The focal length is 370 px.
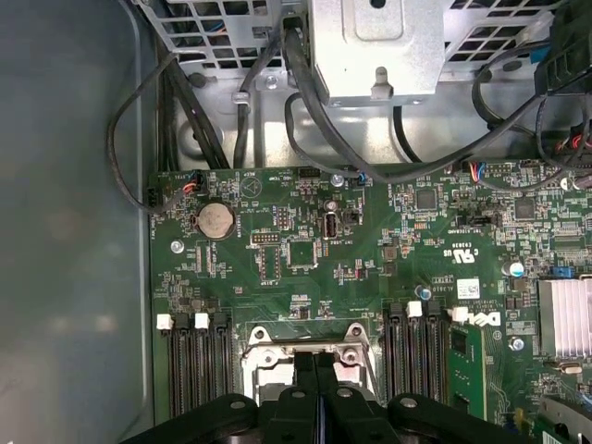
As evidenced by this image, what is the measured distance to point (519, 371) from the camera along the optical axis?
0.211 m

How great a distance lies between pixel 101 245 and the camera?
6.56 inches

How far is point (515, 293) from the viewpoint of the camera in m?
0.213

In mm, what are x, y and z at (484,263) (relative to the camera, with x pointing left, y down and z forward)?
(-111, 22, 213)

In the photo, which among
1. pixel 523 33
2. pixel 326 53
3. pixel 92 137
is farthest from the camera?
pixel 523 33

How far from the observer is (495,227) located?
0.703 feet

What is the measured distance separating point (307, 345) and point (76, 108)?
162mm

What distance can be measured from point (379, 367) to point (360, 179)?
0.109m

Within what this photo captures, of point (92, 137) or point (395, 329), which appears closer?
point (92, 137)

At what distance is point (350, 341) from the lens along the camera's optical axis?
208mm

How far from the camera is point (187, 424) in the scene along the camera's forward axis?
3.70 inches

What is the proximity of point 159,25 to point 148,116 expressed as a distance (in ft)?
0.191

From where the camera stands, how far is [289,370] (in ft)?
0.671

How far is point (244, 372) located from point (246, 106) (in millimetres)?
160

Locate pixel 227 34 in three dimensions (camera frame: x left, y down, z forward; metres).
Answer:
(0.034, -0.097, 0.186)

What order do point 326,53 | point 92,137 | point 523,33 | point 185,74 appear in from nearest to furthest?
1. point 326,53
2. point 92,137
3. point 523,33
4. point 185,74

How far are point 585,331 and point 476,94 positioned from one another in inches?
5.69

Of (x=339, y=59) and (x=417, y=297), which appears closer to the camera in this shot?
(x=339, y=59)

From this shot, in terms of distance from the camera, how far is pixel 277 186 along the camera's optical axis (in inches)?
8.48

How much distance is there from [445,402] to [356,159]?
145 millimetres

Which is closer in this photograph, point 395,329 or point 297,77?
point 297,77

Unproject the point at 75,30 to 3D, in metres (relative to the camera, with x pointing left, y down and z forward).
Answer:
(0.090, -0.081, 0.149)

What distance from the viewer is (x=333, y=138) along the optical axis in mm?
161
